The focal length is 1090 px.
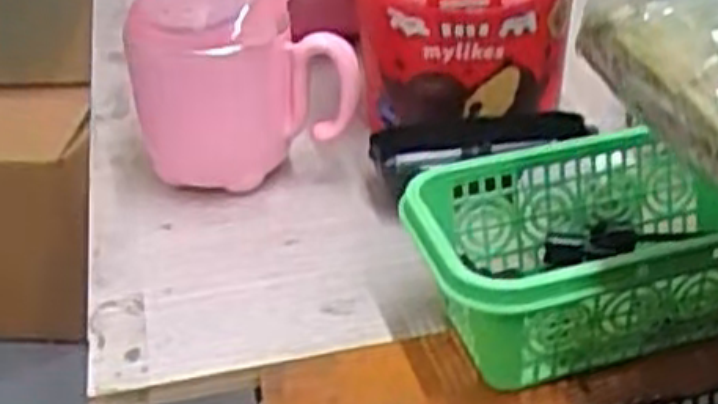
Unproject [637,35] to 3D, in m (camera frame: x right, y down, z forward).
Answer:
(0.091, -0.055, 0.350)

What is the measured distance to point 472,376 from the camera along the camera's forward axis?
0.421m

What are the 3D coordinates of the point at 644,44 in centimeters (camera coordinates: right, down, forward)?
(9.2, -5.1, 34.6)

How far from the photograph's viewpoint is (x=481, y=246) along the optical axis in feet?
1.511

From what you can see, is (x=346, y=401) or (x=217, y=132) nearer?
(x=346, y=401)

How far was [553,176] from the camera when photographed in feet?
1.501

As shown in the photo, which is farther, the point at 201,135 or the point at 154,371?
the point at 201,135

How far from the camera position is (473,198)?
0.451 metres

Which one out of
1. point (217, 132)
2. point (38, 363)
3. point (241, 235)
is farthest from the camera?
point (38, 363)

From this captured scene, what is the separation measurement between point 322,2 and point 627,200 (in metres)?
0.268

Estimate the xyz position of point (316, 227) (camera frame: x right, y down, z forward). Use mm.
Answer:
(-20, 12, 520)

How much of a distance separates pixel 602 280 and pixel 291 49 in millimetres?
212

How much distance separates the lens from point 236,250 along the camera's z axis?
511 millimetres

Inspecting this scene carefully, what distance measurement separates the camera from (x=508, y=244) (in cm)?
46.1

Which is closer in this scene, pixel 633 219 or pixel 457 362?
pixel 457 362

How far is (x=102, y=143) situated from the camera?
62.1cm

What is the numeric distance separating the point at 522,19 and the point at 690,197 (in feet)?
0.402

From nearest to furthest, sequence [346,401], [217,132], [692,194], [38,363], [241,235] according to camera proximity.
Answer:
[346,401], [692,194], [241,235], [217,132], [38,363]

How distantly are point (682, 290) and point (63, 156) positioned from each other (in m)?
1.124

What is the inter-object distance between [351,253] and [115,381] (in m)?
0.118

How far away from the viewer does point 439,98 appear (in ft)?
1.829

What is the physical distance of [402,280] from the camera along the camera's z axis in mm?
476

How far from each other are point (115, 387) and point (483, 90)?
0.754 feet
